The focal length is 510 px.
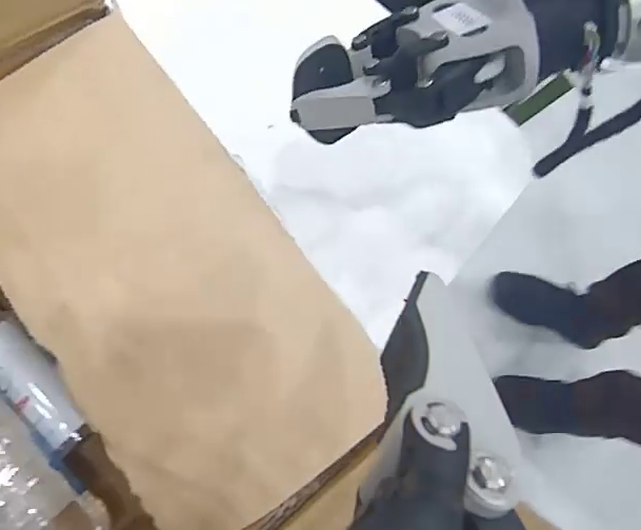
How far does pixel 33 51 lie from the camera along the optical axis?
21.6cm

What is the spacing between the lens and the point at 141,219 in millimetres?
217

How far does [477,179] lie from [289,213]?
0.591 ft

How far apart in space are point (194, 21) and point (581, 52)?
0.303m

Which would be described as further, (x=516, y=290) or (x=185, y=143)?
(x=516, y=290)

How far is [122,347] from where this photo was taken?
0.207 metres

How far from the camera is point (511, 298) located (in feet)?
4.123

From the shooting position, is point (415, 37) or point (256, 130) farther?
point (256, 130)

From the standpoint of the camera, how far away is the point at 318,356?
220mm

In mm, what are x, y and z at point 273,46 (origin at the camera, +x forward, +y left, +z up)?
(461, 40, 198)

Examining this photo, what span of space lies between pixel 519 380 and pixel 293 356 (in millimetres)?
1088

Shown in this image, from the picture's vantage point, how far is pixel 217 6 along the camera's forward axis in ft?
1.479

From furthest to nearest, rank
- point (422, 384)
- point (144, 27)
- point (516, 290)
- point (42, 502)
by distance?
point (516, 290)
point (144, 27)
point (42, 502)
point (422, 384)

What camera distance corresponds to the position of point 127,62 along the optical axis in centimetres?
22.9

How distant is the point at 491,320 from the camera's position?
1.270 meters

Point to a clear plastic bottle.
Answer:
[23, 472]

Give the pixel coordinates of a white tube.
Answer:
(1, 350)

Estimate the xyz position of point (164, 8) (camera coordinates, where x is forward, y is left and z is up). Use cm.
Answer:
(43.0, 13.4, 23.2)

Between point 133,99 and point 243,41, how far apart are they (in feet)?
0.842
